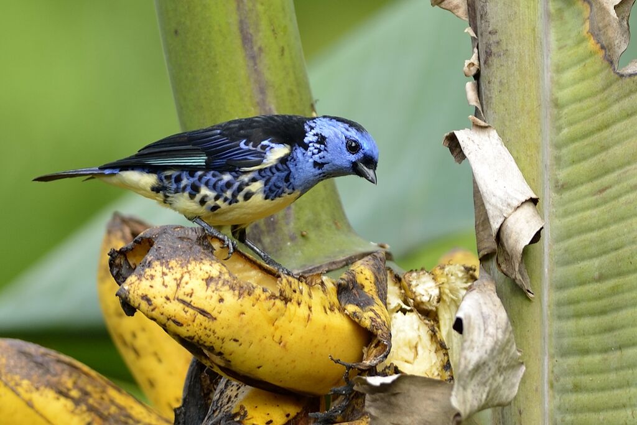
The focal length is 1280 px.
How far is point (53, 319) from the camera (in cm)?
59.0
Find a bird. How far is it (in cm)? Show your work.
Location: (242, 170)
Opposite edges: (38, 181), (377, 150)
Size in pixels = √((377 − 38)² + (181 − 150)²) = 340 px
True size ≈ 14.2 cm
Distance = focal length × true size ÷ size in pixels = 1280 × 14.2 ÷ 340 = 53.5 cm
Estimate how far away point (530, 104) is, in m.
0.428
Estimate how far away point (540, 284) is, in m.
0.422
